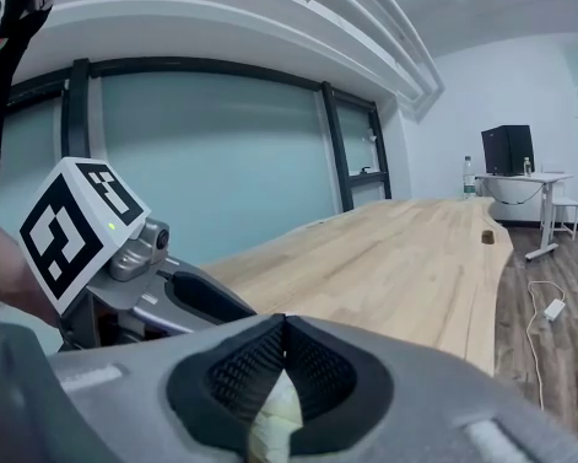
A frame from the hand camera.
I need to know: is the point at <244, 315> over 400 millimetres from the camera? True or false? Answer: False
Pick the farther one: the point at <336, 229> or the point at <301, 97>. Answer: The point at <301, 97>
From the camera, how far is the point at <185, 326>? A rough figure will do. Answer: About 102 millimetres
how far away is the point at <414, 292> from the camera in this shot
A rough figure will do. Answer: About 268 millimetres
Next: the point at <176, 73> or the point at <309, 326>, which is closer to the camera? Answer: The point at <309, 326>
